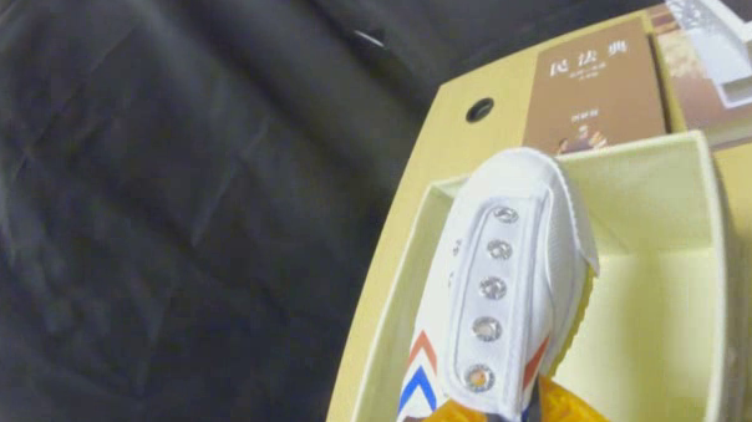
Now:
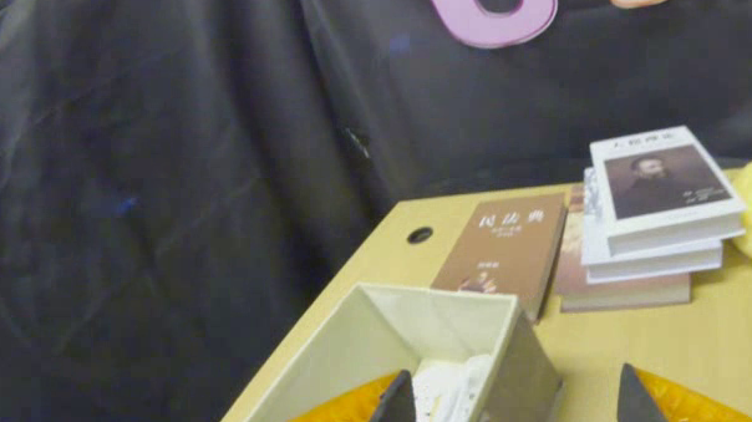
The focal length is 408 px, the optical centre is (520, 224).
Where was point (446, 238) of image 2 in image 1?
[514, 102]
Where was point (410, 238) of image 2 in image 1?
[469, 116]
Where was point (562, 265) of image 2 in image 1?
[677, 96]
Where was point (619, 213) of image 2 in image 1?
[741, 16]
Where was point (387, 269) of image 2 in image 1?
[457, 158]
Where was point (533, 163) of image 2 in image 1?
[580, 5]
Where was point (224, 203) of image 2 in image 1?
[243, 153]
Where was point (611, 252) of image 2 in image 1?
[751, 62]
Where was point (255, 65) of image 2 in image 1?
[225, 5]
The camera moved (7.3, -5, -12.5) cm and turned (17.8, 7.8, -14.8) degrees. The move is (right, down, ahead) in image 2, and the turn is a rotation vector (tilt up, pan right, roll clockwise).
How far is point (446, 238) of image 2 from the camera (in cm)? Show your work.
In image 1: (514, 102)
Lens distortion: too large to triangulate
Depth ≈ 74.6 cm
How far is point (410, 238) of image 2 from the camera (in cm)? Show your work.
In image 1: (469, 116)
Lens distortion: too large to triangulate
Depth ≈ 78.8 cm
